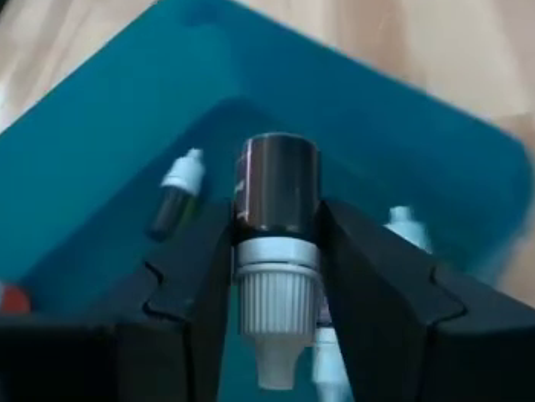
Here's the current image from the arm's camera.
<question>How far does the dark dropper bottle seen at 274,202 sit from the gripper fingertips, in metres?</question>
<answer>It's 0.014 metres.</answer>
